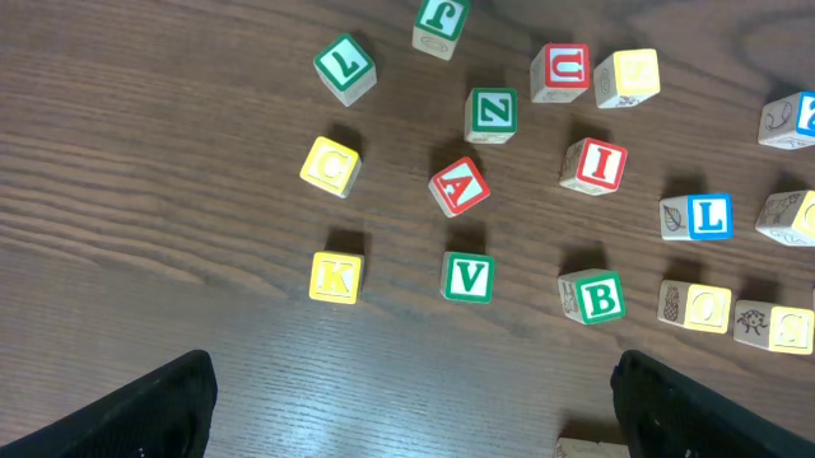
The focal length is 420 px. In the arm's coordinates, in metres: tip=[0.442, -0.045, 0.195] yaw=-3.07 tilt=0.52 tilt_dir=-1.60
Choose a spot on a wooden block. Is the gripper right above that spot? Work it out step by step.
Wooden block: at (787, 113)
Where the gripper would land: (392, 293)
Offset right in the picture ~ 0.274 m
Offset up in the picture ~ 0.128 m
Picture right, in the arm's axes = (cos(yaw), sin(yaw)) = (cos(-3.07), sin(-3.07)) = (-0.997, -0.072)
Picture up, in the arm's axes = (-sin(yaw), cos(yaw)) = (0.072, -0.997)
Move = offset right * picture right + offset up * picture up = 0.274 * (-0.997, -0.072) + 0.128 * (0.072, -0.997) = (-0.264, -0.147) m
Target = tip + move = (0.442, -0.045) + (-0.264, -0.147) = (0.178, -0.192) m
Distance to move = sqrt((-0.264)**2 + (-0.147)**2) = 0.302 m
Lined up (within 0.02 m)? 0.302 >= 0.02, so no
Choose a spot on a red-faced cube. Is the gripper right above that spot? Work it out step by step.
Red-faced cube: at (460, 190)
Where the gripper would land: (392, 293)
Offset right in the picture ~ 0.042 m
Offset up in the picture ~ 0.069 m
Picture right, in the arm's axes = (cos(yaw), sin(yaw)) = (cos(-3.07), sin(-3.07)) = (-0.997, -0.072)
Picture up, in the arm's axes = (-sin(yaw), cos(yaw)) = (0.072, -0.997)
Move = offset right * picture right + offset up * picture up = 0.042 * (-0.997, -0.072) + 0.069 * (0.072, -0.997) = (-0.037, -0.072) m
Target = tip + move = (0.442, -0.045) + (-0.037, -0.072) = (0.405, -0.117) m
Distance to move = sqrt((-0.037)**2 + (-0.072)**2) = 0.081 m
Lined up (within 0.02 m)? 0.081 >= 0.02, so no
